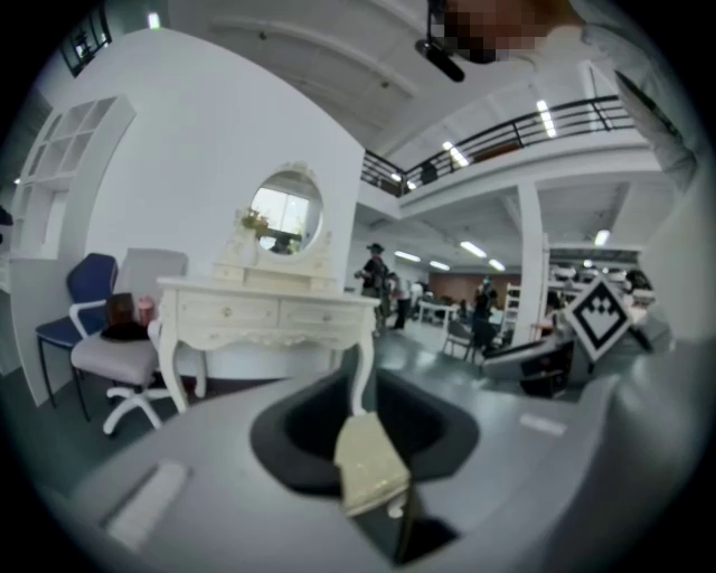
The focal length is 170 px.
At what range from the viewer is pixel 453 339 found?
2.565 m

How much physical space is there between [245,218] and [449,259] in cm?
692.2

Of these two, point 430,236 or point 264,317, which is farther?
point 430,236

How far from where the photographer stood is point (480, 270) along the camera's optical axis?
586.6cm

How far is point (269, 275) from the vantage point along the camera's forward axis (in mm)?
907

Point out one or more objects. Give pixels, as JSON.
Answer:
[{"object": "stool", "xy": [364, 460]}]

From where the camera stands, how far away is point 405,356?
2.136 metres

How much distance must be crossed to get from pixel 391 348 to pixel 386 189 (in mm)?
3242

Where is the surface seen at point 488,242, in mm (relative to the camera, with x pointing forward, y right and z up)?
(3988, 3665, 1291)

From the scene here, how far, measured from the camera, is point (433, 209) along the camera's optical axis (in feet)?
8.882

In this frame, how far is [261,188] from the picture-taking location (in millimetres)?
868

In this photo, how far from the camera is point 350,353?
1.939 m

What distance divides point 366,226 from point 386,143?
2.697 m

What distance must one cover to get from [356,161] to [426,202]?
2.118m

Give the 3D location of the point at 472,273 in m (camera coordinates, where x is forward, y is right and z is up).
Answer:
(5.932, 4.528, 0.569)

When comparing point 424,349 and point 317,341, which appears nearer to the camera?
point 317,341

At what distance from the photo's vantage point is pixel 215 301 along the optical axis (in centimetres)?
49.3

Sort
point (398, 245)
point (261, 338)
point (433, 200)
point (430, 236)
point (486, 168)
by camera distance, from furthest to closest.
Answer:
point (398, 245), point (430, 236), point (433, 200), point (486, 168), point (261, 338)
